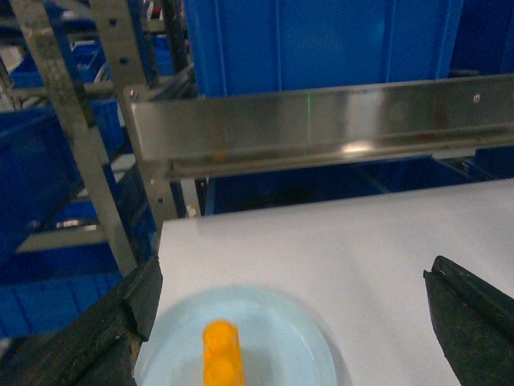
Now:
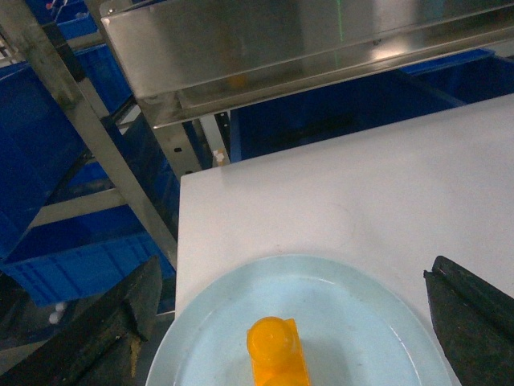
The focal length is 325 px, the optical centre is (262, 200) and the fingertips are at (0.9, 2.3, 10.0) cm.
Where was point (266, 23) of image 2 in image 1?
[251, 121]
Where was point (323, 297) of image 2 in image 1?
[261, 318]
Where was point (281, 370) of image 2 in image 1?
[224, 354]
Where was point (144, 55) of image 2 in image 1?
[155, 132]
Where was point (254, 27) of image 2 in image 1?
[240, 122]
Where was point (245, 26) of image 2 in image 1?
[233, 121]
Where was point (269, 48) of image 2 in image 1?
[251, 137]
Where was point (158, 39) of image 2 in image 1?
[168, 122]
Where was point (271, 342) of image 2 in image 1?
[219, 334]
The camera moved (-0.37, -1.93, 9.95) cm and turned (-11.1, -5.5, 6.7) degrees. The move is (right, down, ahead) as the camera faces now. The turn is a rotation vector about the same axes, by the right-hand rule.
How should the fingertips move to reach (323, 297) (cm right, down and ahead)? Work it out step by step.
Match in image 1: (261, 318)
Lens distortion: small
Corrected for the turn = (261, 318) rotated by (11.1, 5.5, -6.7) degrees = (301, 249)
Disparity in y = 249 - 297 = -48 px
Pixels from centre = 249 - 200 = 49 px
Depth = (focal length * move down - pixels from centre * move ahead) / disparity = (325 * (-1.93) - 49 * 9.95) / (-48) = (-627.25 - 487.55) / (-48) = -1114.8 / (-48) = 23.2 cm
Right of the camera = (x - centre x) * depth / focal length = (323 - 262) * 23.2 / 325 = 4.4 cm
Down from the camera = (y - centre y) * depth / focal length = (297 - 200) * 23.2 / 325 = 6.9 cm
Offset = (right, down, depth) - fingertips = (4.4, 6.9, 23.2) - (0.9, 2.3, 10.0) = (3.5, 4.6, 13.2) cm
Between the fingers? no
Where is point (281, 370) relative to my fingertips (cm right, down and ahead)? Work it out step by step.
Match in image 1: (224, 354)
Lens distortion: small
Corrected for the turn = (224, 354) rotated by (11.1, 5.5, -6.7) degrees = (270, 284)
Disparity in y = 284 - 370 = -86 px
Pixels from centre = 284 - 200 = 84 px
Depth = (focal length * move down - pixels from centre * move ahead) / disparity = (325 * (-1.93) - 84 * 9.95) / (-86) = (-627.25 - 835.8) / (-86) = -1463.05 / (-86) = 17.0 cm
Right of the camera = (x - centre x) * depth / focal length = (281 - 262) * 17.0 / 325 = 1.0 cm
Down from the camera = (y - centre y) * depth / focal length = (370 - 200) * 17.0 / 325 = 8.9 cm
Offset = (right, down, depth) - fingertips = (1.0, 8.9, 17.0) - (0.9, 2.3, 10.0) = (0.1, 6.6, 7.0) cm
Between the fingers? no
